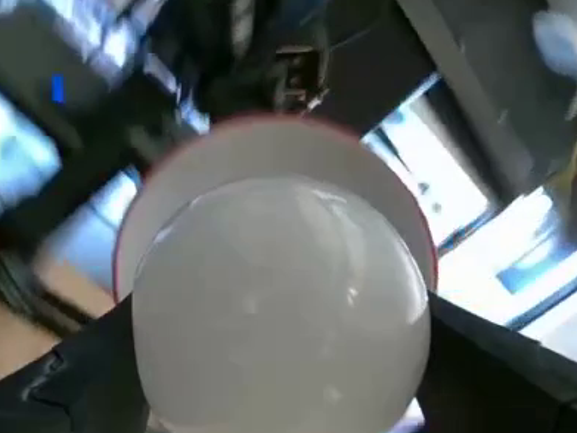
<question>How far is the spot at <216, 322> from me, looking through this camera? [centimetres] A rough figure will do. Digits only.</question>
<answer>8</answer>
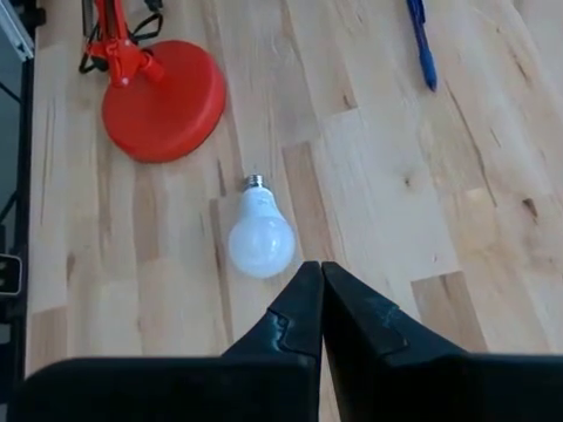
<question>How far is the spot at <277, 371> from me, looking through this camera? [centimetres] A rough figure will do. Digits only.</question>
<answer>3</answer>
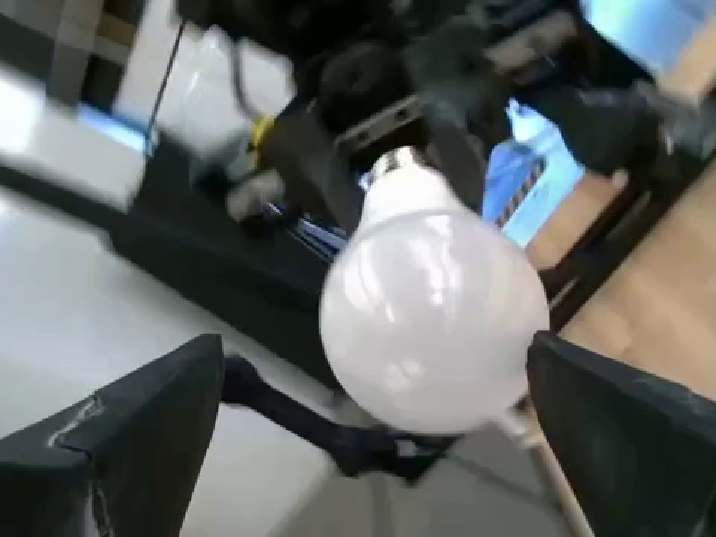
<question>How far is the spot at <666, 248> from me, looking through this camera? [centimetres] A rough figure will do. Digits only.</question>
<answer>61</answer>
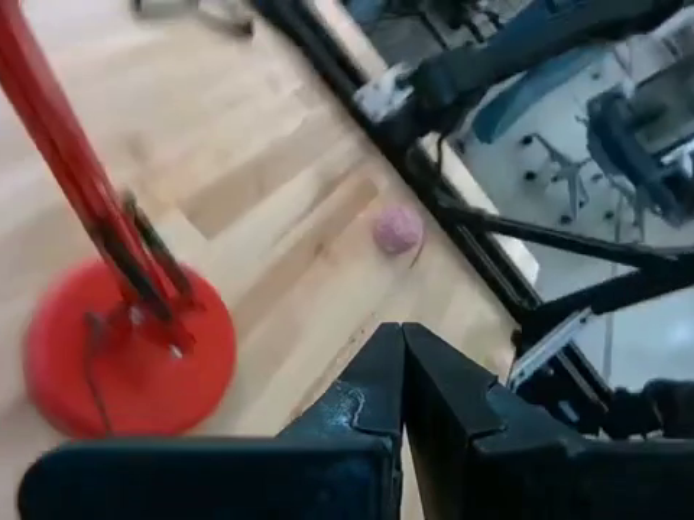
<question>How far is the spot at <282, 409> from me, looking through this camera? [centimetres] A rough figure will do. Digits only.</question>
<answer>43</answer>
